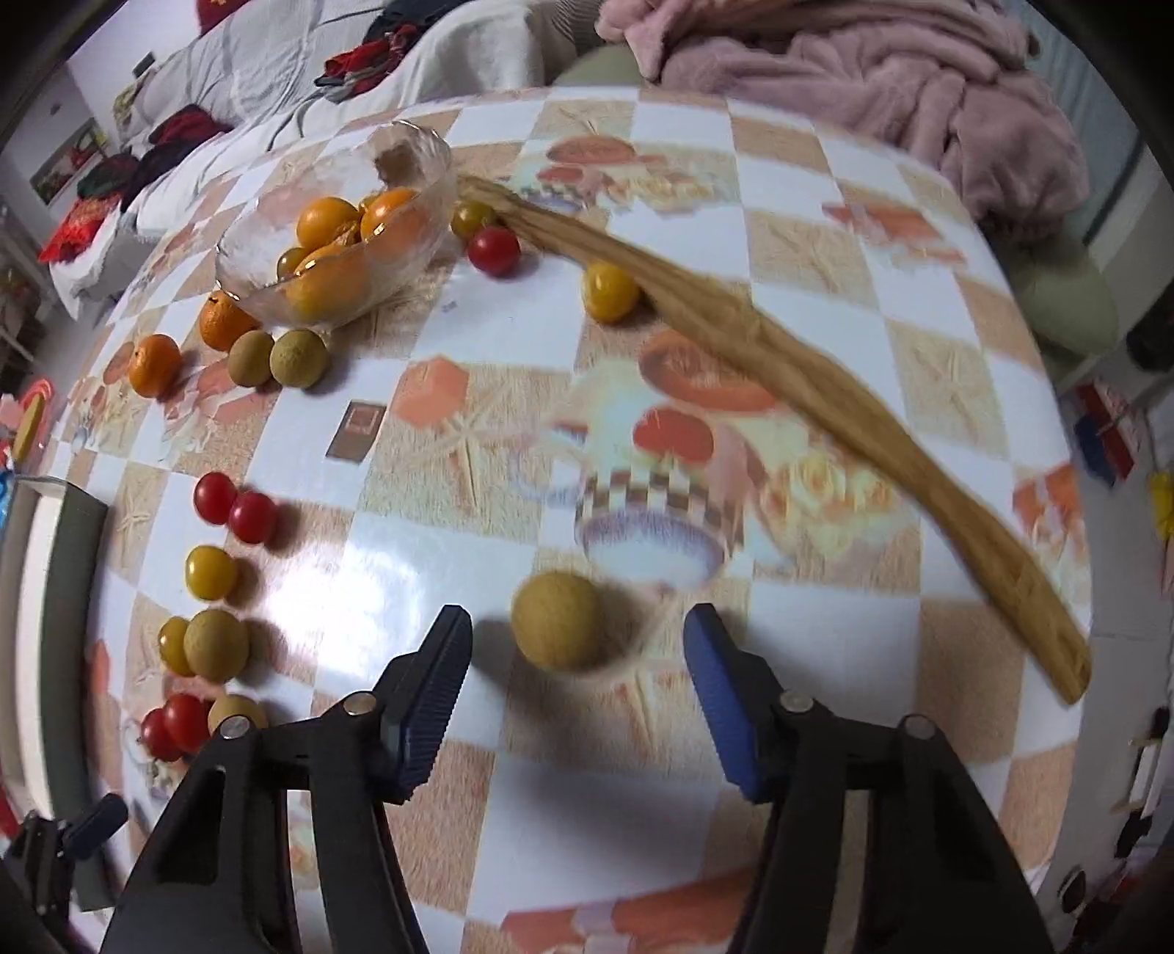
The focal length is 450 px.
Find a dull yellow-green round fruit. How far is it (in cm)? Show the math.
Position in the image: (556, 614)
Edges: (556, 571), (556, 671)
Span in the image = 671 - 571 = 100 px
Actual span ~ 2.7 cm
Distance from the camera = focal length * actual span / span in the image = 450 * 2.7 / 100 = 12.2 cm
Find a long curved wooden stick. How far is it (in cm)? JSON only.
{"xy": [706, 312], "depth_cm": 15.2}
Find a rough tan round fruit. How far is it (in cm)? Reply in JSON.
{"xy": [250, 352], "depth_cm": 15.5}
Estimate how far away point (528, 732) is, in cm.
11.8
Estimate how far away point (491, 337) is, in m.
0.166
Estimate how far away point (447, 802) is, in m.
0.111
